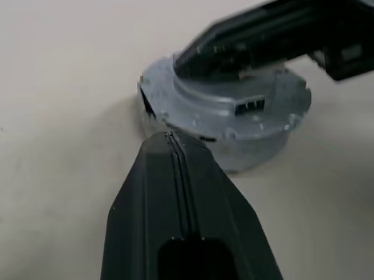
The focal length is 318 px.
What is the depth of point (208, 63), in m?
0.17
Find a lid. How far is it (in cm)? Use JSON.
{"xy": [226, 95], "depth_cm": 16.4}
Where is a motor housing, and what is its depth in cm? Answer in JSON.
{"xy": [247, 149], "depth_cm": 15.6}
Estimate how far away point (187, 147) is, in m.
0.08
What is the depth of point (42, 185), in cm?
16.4
